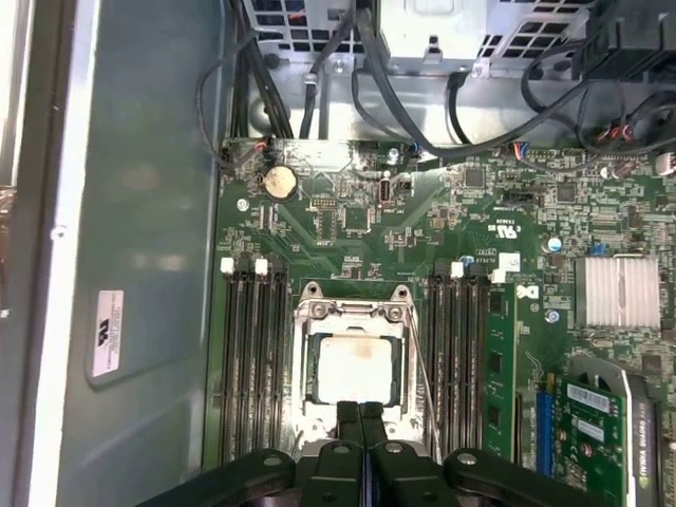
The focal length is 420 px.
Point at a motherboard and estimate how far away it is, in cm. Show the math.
Position in the image: (442, 290)
Endpoints: (440, 457), (453, 162)
Size in the image = √((453 − 440)² + (457 − 162)²) = 295 px
Real size ≈ 18.2 cm
Depth = focal length × real size / size in the image = 420 × 18.2 / 295 = 25.9 cm
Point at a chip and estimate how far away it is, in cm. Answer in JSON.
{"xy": [564, 189], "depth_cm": 26.3}
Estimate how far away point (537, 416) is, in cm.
25.1
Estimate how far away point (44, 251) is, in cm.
11.4
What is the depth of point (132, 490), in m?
0.18
